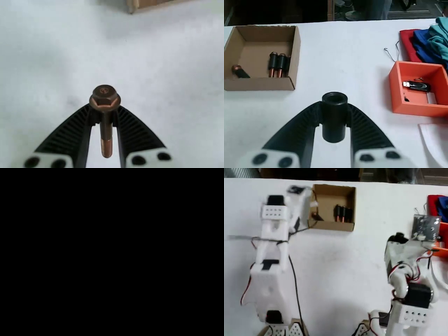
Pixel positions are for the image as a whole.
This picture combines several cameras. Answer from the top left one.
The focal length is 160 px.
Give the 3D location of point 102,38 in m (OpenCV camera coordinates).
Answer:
(-0.010, -0.051, 0.179)

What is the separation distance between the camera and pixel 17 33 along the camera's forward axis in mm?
180

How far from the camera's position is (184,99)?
20.1 centimetres

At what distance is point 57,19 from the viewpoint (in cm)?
17.3

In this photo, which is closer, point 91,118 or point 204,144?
point 91,118

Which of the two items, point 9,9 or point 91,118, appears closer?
point 91,118

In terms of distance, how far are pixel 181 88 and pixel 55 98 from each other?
161 mm

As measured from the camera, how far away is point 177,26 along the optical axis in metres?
0.172

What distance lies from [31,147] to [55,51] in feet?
0.495

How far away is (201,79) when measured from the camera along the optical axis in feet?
0.631

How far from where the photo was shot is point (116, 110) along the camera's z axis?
0.116m

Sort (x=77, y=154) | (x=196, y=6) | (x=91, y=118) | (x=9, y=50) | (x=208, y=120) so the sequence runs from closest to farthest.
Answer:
(x=77, y=154)
(x=91, y=118)
(x=196, y=6)
(x=9, y=50)
(x=208, y=120)

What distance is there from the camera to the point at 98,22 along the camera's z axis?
17.3 cm

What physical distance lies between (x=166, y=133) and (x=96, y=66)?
13.1cm

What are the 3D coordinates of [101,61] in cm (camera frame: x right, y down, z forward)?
(-1.2, -2.6, 18.8)

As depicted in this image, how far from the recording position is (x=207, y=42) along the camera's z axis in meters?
0.177

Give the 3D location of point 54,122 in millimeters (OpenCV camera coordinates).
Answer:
(-79, 54, 220)

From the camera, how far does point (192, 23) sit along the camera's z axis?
0.559 feet

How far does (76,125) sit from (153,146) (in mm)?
49

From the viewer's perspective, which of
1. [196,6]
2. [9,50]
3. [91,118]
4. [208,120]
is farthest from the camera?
[208,120]

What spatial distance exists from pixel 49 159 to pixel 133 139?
0.045 metres

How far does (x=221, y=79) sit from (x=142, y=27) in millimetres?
114

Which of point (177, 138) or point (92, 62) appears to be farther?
point (177, 138)
